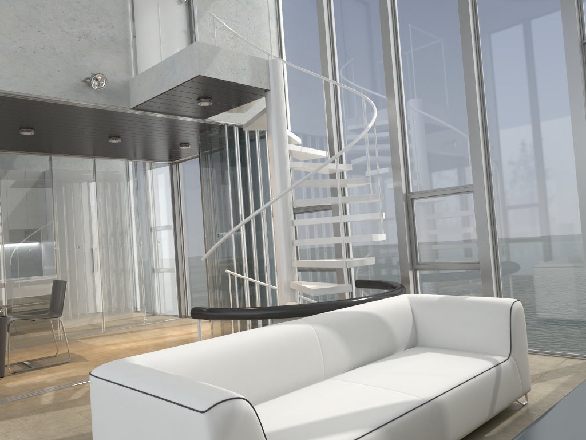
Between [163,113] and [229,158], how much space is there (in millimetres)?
1100

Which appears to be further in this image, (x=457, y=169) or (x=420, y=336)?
(x=457, y=169)

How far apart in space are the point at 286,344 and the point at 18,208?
18.7 feet

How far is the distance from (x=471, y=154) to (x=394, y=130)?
944mm

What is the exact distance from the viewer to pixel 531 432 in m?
1.98

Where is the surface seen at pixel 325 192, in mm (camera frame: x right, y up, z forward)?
(418, 353, 6450)

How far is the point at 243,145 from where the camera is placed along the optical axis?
21.3 feet

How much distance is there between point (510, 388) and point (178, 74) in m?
3.71

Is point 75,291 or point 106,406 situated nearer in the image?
point 106,406

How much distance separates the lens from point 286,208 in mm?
4986

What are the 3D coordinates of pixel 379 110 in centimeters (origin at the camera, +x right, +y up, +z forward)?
(100, 125, 584)

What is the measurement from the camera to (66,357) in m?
6.03

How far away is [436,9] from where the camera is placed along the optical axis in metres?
5.30

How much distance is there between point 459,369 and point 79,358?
4.64 meters

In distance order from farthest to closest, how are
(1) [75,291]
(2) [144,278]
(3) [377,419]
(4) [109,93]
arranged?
(2) [144,278] > (1) [75,291] > (4) [109,93] > (3) [377,419]

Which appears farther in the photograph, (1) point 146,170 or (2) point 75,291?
(1) point 146,170

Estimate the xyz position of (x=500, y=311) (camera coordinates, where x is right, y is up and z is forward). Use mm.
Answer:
(1360, -599, 3328)

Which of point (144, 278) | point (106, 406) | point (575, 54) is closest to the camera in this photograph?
point (106, 406)

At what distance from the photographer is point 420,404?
2486mm

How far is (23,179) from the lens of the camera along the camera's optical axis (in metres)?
7.10

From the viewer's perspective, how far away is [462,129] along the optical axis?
5128 millimetres

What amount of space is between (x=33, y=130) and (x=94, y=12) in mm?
1671

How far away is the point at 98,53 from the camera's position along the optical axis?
16.8 feet
